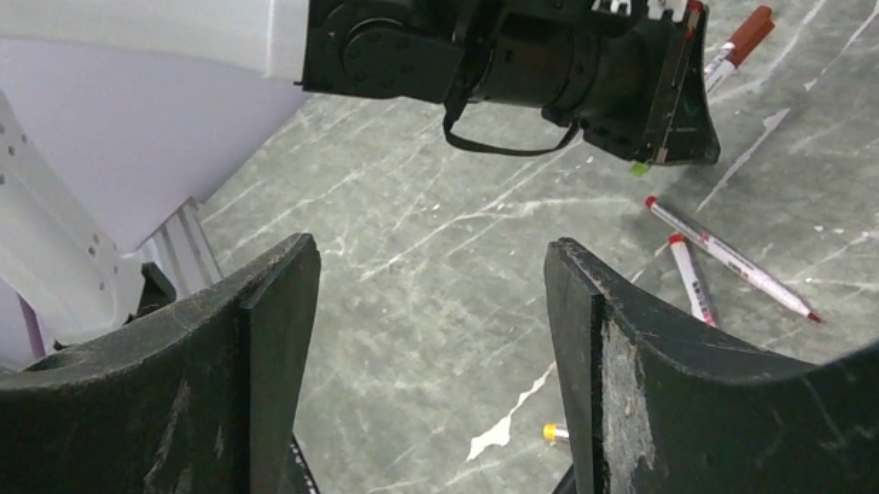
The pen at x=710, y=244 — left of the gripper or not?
no

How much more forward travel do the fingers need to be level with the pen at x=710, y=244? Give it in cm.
14.0 cm

